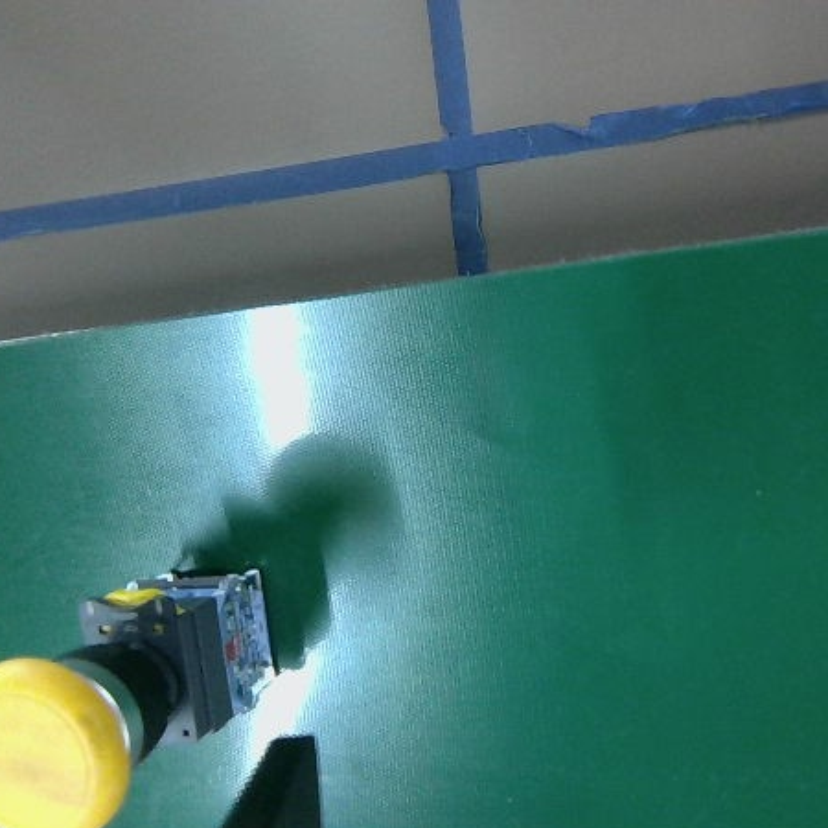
<question>Which way is the yellow cap at (37, 735) from the gripper, left or right?</question>
<answer>Left.</answer>
